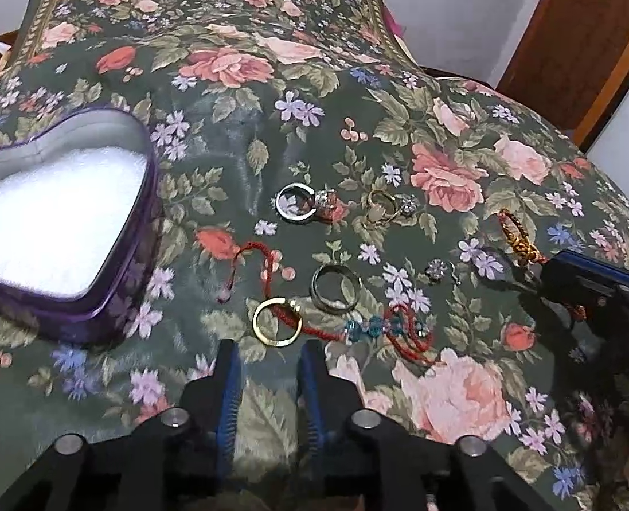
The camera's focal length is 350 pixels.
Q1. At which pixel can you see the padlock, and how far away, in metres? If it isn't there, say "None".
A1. None

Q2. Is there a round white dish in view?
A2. no

Q3. Which would the camera see as farther away: the open purple heart-shaped tin or the spot at pixel (385, 315)? If it isn't there, say "None".
A3. spot at pixel (385, 315)

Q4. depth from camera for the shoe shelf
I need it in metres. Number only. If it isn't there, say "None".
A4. None

